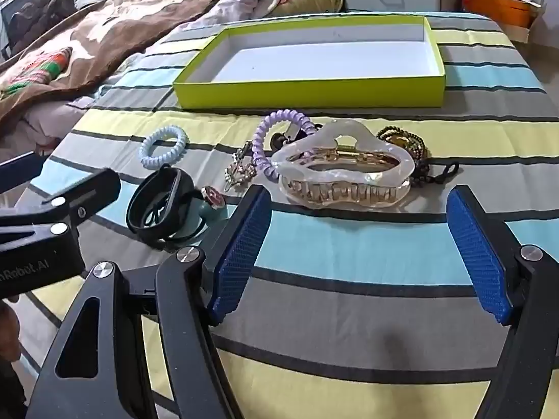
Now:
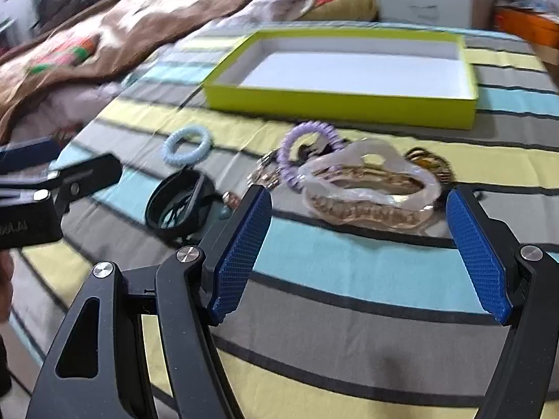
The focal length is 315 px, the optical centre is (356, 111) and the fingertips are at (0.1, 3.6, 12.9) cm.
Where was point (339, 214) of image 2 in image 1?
[317, 198]
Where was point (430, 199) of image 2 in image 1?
[405, 174]
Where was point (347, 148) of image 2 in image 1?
[320, 131]
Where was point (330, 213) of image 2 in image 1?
[307, 197]
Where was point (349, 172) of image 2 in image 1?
[323, 156]
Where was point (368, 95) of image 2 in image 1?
[337, 80]
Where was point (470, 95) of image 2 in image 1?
[439, 72]
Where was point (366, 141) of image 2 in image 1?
[338, 124]
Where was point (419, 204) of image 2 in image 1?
[396, 180]
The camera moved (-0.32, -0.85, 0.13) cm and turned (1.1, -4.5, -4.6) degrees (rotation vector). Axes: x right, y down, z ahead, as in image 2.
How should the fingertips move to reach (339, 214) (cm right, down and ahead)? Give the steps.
In image 1: (317, 198)
Lens distortion: too large to triangulate
Estimated depth ≈ 19.7 cm
Right of the camera ≈ -1.1 cm
Down from the camera ≈ 6.7 cm
Offset = (right, down, depth) − fingertips = (-1.1, 6.7, 19.7) − (0.1, 3.6, 12.9) = (-1.2, 3.1, 6.8) cm
If I closed now, would that point be between the fingertips? no
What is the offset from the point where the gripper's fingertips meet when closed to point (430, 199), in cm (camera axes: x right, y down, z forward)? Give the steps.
In image 1: (405, 174)
Lens distortion: too large to triangulate
Estimated depth ≈ 18.5 cm
Right of the camera ≈ 4.5 cm
Down from the camera ≈ 5.4 cm
Offset = (right, down, depth) − fingertips = (4.5, 5.4, 18.5) − (0.1, 3.6, 12.9) = (4.4, 1.8, 5.6) cm
If I closed now, would that point be between the fingertips? no
